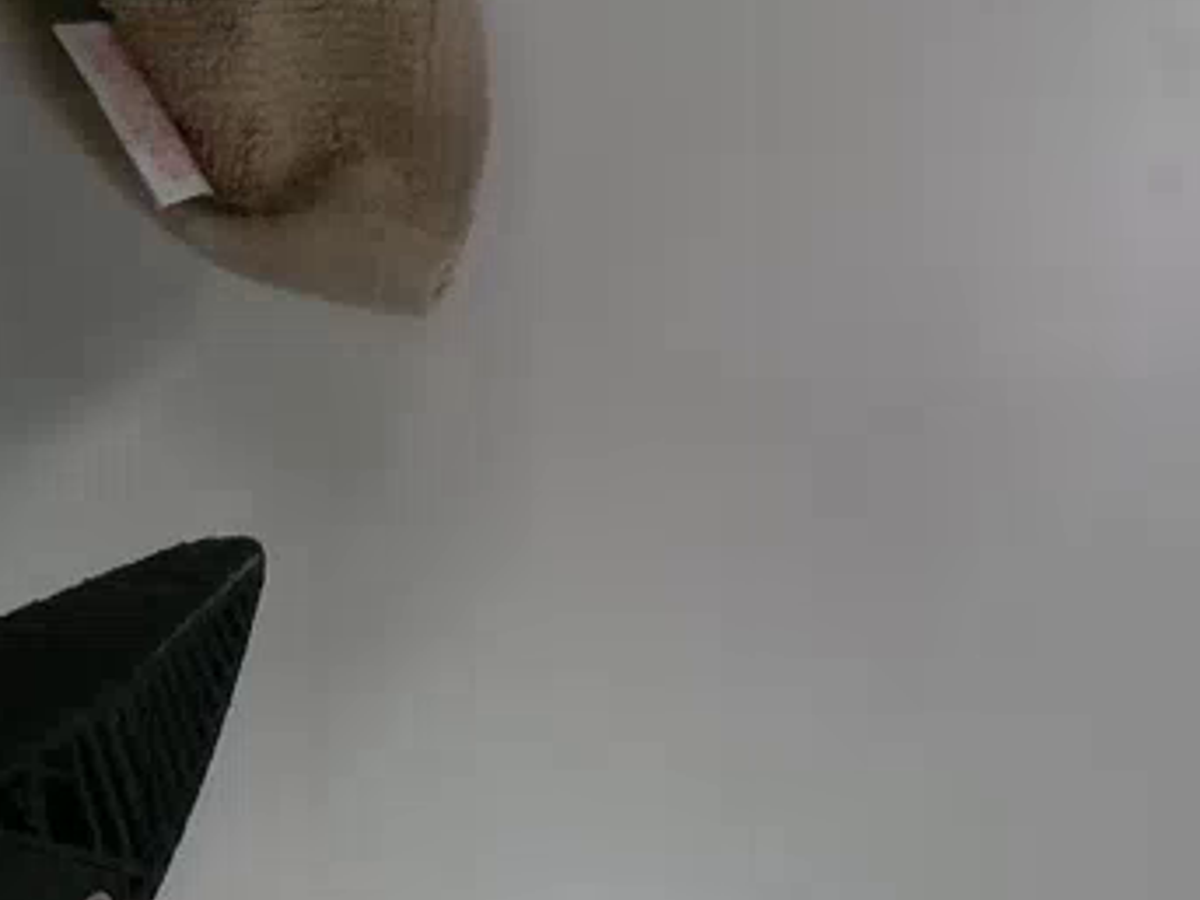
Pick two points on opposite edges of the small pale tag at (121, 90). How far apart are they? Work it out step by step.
Real size ≈ 3.0 cm
Edge pixels: (81, 22), (185, 200)
Size in the image = √((185 − 81)² + (200 − 22)²) = 206 px
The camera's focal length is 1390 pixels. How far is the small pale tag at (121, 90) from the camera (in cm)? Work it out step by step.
Depth = focal length × real size ÷ size in the image = 1390 × 3.0 ÷ 206 = 20.2 cm
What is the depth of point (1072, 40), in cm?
29.6
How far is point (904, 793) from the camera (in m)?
0.27
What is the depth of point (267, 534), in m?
0.21
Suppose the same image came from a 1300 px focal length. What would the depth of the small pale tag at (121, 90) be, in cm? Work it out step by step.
Depth = focal length × real size ÷ size in the image = 1300 × 3.0 ÷ 206 = 18.9 cm
